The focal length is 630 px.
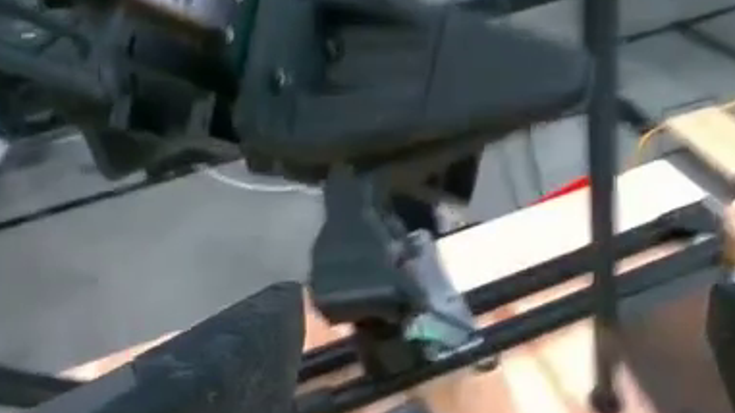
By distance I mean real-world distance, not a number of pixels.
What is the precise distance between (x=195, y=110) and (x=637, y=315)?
38.8 cm

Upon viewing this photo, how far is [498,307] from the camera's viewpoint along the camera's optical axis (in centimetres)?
62.8

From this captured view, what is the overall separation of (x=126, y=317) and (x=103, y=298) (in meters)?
0.162

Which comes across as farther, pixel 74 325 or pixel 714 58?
pixel 714 58

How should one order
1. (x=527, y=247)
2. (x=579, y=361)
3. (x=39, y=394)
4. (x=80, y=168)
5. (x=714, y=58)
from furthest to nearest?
1. (x=80, y=168)
2. (x=714, y=58)
3. (x=527, y=247)
4. (x=579, y=361)
5. (x=39, y=394)

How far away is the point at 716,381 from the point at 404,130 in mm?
356

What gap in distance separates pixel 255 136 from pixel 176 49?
0.029 metres

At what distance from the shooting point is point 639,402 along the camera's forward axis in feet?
1.674

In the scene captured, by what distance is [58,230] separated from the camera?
2495mm

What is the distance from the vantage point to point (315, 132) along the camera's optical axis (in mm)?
151

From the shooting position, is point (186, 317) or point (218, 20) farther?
point (186, 317)

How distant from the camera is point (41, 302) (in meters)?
2.143

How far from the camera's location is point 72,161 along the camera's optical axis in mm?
2974

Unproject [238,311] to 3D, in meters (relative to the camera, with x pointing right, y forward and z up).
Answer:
(-0.019, 0.095, -0.016)

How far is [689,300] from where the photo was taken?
0.442 m

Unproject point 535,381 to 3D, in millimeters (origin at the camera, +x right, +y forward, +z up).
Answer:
(155, 555, -161)

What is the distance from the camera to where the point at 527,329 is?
59.0 cm

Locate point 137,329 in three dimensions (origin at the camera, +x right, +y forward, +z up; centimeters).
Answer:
(-66.5, 192.0, -36.1)

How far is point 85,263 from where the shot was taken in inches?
89.30

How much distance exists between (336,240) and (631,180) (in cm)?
43.0

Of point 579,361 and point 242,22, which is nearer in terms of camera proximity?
point 242,22

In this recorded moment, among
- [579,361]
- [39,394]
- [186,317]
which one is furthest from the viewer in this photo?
[186,317]

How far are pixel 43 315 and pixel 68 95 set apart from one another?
2.195m
